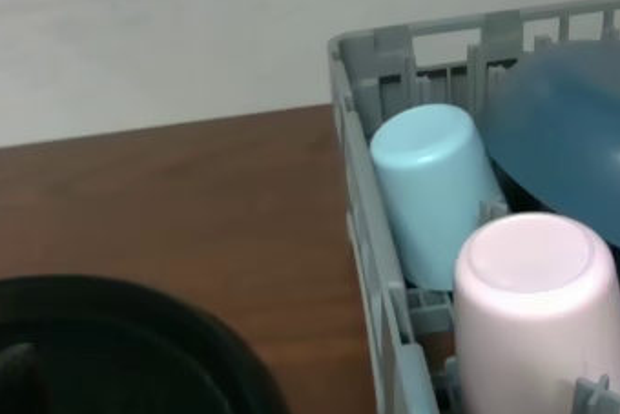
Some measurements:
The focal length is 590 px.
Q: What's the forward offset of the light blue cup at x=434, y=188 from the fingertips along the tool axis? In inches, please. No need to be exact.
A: roughly 8 inches
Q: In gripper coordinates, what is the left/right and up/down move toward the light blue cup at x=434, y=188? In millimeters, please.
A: 47 millimeters to the right, 59 millimeters down
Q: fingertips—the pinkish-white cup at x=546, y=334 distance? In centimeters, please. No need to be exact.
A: roughly 13 centimeters
